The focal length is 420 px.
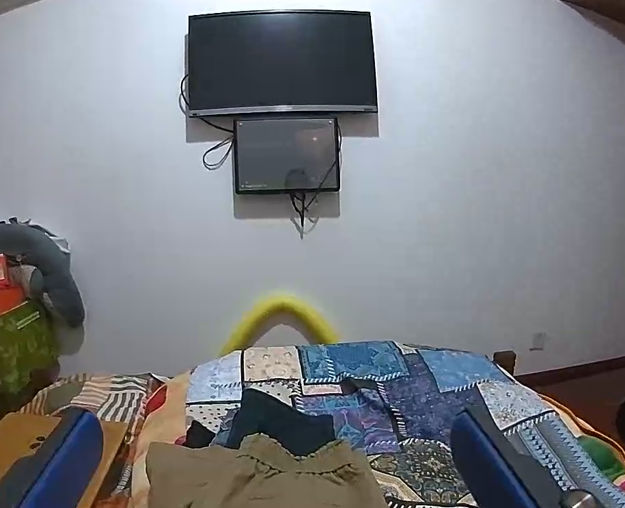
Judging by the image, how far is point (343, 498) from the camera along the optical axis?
1.611ft

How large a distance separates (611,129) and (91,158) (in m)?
2.603

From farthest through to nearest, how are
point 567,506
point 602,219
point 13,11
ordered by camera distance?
point 602,219 → point 13,11 → point 567,506

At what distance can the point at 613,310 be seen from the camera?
1970 millimetres

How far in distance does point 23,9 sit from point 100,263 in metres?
1.361

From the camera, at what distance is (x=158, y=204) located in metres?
1.631

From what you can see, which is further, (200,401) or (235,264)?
(235,264)

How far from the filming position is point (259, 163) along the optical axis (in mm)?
1578

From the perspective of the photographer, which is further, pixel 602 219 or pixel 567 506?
pixel 602 219

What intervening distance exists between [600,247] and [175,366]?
7.374 feet

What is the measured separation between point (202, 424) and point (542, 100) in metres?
2.008

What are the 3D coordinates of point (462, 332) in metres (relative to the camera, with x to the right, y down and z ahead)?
(0.710, 0.355, 1.861)

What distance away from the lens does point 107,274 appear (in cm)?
164.0

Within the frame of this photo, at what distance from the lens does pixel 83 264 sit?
162.1 centimetres

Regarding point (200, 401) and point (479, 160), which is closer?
point (200, 401)

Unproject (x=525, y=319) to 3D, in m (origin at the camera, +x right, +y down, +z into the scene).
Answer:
(1.075, 0.304, 1.896)

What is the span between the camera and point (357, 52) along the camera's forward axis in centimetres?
156.7

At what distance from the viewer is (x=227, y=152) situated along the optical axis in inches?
64.37

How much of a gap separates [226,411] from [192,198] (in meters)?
1.045

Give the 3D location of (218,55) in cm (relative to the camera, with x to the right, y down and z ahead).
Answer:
(-35.6, -79.7, 150.8)

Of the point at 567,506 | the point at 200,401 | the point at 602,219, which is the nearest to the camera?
the point at 567,506

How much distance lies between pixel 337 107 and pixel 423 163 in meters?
0.442

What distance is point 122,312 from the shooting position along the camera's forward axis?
1669 millimetres
